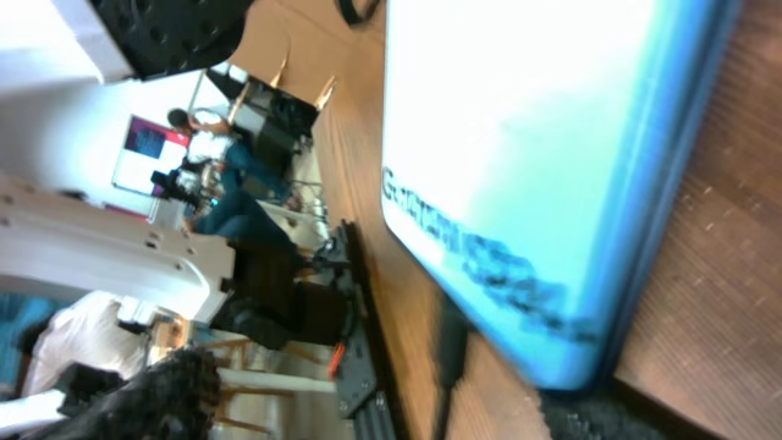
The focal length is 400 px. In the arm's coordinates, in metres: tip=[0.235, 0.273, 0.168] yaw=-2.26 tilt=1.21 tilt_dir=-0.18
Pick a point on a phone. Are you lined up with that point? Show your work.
Phone: at (546, 92)
Where the gripper would land, going straight down: (688, 408)
Error right in the image ≈ 0.063 m, after correcting for the viewing angle (in raw pixels, the point is left of the landing spot)
Error up in the image ≈ 0.022 m
Image right, in the arm's axes = (cos(yaw), sin(yaw)) = (cos(-2.26), sin(-2.26)) = (-0.636, -0.772)
Image up, in the arm's axes = (-sin(yaw), cos(yaw)) = (0.772, -0.636)
Move = error right · image right + error up · image up = 0.063 · (-0.636, -0.772) + 0.022 · (0.772, -0.636) = (-0.023, -0.063) m
Goal = tip + move = (0.235, 0.273) + (-0.023, -0.063) = (0.212, 0.210) m
Distance to move = √((-0.023)² + (-0.063)²) = 0.067 m
Lined up (within 0.02 m)? 0.067 ≥ 0.02, so no
